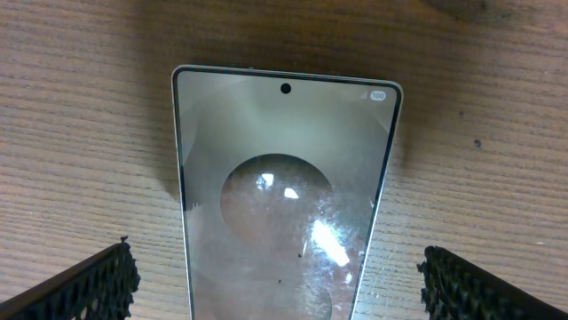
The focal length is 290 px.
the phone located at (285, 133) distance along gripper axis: 2.6 centimetres
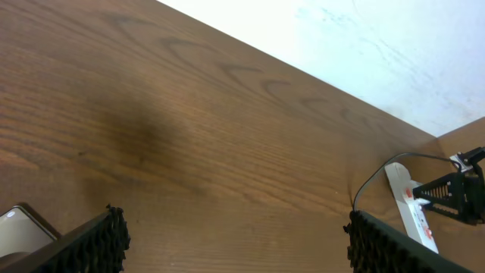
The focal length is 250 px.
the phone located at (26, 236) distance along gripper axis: 8.2 centimetres
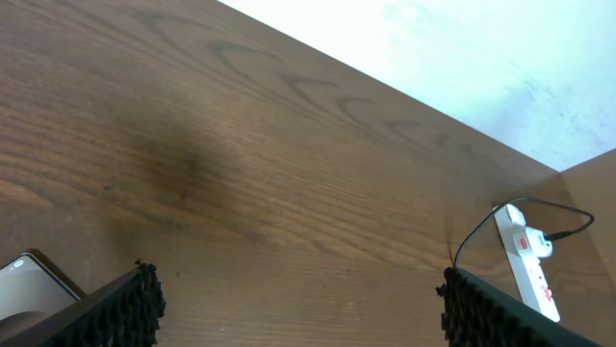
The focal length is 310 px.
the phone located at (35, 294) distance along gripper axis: 8.3 centimetres
